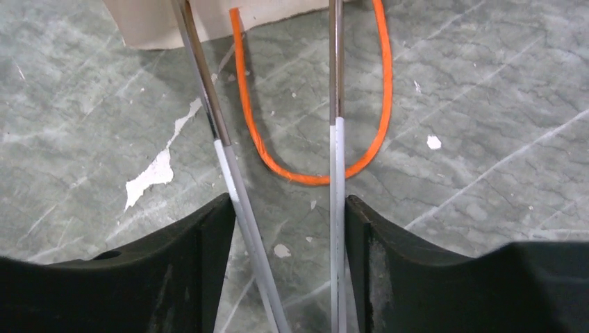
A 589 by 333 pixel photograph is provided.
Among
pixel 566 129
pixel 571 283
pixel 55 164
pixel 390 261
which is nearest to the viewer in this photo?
pixel 571 283

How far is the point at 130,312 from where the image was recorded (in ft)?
0.20

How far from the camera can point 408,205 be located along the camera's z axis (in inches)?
5.94

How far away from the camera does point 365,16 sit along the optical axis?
0.527 feet

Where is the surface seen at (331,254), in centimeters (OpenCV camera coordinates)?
(1.6, 4.5, 15.2)

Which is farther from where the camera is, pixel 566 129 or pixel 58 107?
pixel 58 107

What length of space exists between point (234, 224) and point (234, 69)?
0.08 meters

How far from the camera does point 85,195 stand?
0.17 meters

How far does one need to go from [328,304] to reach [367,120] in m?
0.10

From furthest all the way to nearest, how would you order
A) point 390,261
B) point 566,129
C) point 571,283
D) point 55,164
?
point 55,164
point 566,129
point 390,261
point 571,283

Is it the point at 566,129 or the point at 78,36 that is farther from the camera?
the point at 78,36

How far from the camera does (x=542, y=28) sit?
5.96 inches

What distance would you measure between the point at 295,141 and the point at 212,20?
83 millimetres

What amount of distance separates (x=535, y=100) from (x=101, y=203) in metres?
0.23

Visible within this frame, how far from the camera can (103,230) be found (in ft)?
0.54

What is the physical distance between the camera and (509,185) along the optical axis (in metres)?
0.15

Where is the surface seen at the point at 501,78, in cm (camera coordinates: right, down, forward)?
(10.2, -4.4, 15.1)

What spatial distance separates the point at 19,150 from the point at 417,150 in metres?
0.22

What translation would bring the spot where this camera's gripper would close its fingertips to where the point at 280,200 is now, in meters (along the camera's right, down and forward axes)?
(-0.005, 0.000, 0.008)

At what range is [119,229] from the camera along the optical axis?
164mm

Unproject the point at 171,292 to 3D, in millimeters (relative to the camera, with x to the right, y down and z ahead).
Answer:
(-33, 33, 78)

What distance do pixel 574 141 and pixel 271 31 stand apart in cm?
16.3

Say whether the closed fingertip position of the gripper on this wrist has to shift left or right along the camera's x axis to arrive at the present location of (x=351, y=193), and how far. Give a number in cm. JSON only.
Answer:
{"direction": "right", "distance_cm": 3.2}

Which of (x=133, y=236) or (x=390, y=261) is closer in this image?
(x=390, y=261)

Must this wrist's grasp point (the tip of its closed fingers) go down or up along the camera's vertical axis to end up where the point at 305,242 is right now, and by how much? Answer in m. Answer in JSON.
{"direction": "down", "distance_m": 0.021}

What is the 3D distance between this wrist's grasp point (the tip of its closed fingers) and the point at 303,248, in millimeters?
25

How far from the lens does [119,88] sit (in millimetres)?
171
